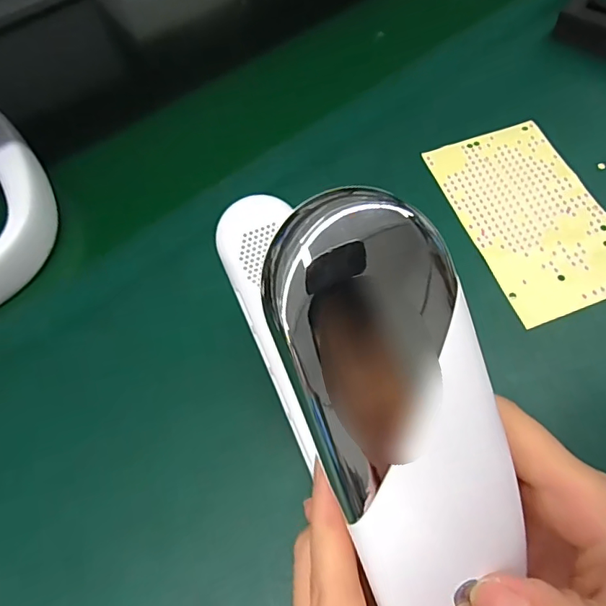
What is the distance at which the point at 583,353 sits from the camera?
1.106ft

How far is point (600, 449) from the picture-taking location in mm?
304

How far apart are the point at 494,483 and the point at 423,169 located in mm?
340

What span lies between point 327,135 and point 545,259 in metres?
0.239

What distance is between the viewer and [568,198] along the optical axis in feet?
1.284

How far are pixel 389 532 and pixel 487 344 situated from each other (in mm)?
243

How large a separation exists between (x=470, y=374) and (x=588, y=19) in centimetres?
51.0

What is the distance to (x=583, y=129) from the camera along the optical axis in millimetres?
429

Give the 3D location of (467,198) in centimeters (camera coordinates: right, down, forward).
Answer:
(14.4, -9.1, 40.7)

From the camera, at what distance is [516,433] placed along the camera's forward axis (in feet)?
0.490

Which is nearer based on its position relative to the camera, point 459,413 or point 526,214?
point 459,413

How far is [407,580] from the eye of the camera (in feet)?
0.459

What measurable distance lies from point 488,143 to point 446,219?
99 millimetres

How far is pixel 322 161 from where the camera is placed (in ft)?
1.483

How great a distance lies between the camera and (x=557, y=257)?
0.369 metres

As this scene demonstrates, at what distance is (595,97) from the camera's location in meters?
0.446

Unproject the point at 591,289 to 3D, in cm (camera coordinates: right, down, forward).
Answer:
(22.1, -1.1, 35.0)

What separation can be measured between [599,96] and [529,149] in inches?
4.36

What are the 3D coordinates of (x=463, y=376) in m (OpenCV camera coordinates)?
(0.045, 0.020, 0.134)
